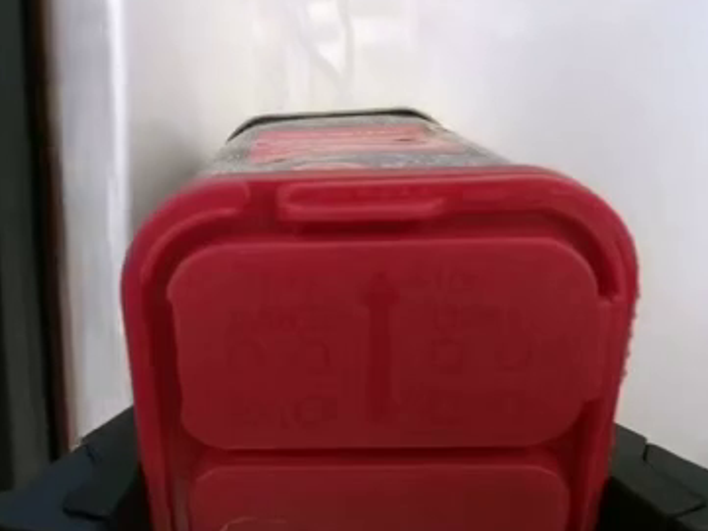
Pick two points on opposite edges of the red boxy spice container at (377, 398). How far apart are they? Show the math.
Actual size ~ 4.4 cm
Edges: (132, 373), (622, 373)
Apparent size = 622 - 132 = 490 px
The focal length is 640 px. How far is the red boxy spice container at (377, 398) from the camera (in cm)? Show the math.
Distance from the camera = focal length * actual size / apparent size = 640 * 4.4 / 490 = 5.7 cm
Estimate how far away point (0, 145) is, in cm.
17.0
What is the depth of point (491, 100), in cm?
16.3
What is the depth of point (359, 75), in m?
0.166
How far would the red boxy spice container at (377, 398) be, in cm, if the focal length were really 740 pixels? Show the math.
Distance from the camera = focal length * actual size / apparent size = 740 * 4.4 / 490 = 6.6 cm
